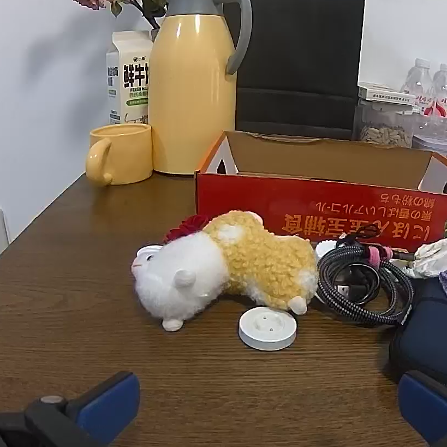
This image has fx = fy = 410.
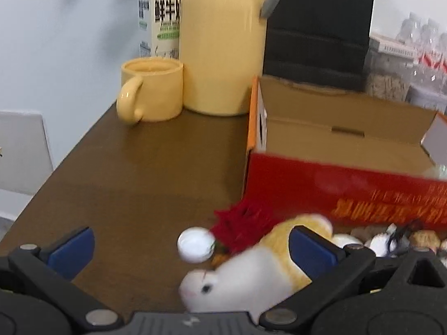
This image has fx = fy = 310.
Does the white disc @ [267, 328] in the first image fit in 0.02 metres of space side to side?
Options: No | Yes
No
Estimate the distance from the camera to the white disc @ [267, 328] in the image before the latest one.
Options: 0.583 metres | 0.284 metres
0.284 metres
